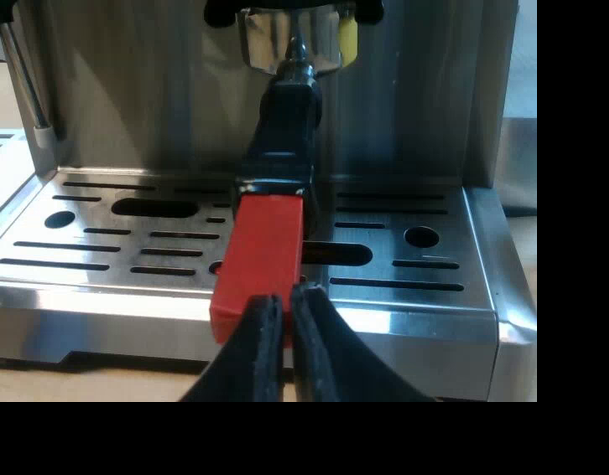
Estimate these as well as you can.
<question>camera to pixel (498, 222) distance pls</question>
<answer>Looks like 30.3 cm.</answer>
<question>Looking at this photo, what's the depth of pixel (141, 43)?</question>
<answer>Its depth is about 31.5 cm.</answer>
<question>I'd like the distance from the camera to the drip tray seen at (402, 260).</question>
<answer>The drip tray seen at (402, 260) sits about 27.7 cm away.</answer>
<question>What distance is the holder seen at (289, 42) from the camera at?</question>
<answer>About 22.8 cm.</answer>
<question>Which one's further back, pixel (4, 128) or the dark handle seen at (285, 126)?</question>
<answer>It would be pixel (4, 128).</answer>
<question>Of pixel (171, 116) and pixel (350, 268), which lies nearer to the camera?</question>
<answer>Going with pixel (350, 268).</answer>
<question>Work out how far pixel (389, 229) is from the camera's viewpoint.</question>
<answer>That's 29.9 cm.</answer>
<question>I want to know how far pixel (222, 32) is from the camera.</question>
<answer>Estimated at 30.4 cm.</answer>
